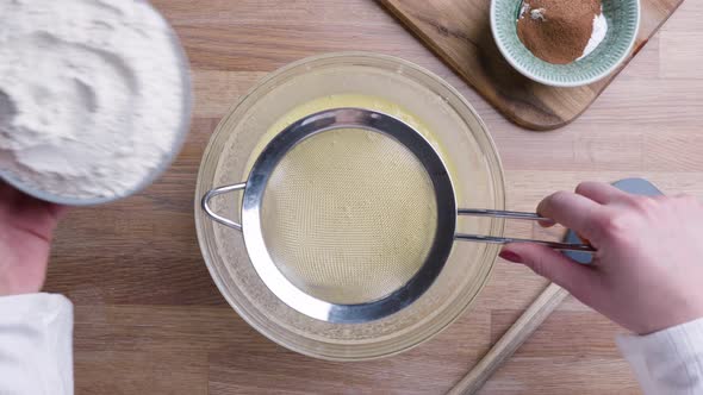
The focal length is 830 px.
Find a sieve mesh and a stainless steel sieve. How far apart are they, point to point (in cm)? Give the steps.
Sieve mesh: at (349, 215), depth ≈ 69.3 cm
Stainless steel sieve: at (359, 226), depth ≈ 69.2 cm
Gap in the image plane ≈ 1.2 cm
Depth gap = 69.3 − 69.2 = 0.1 cm
Straight-line distance = √(gap in the image plane² + depth gap²) = √(1.2² + 0.1²) = 1.2 cm
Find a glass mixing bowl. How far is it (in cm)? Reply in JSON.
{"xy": [374, 95], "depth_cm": 71.5}
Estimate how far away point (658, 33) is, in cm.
73.2
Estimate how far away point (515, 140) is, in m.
0.73
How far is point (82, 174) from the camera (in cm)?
57.3
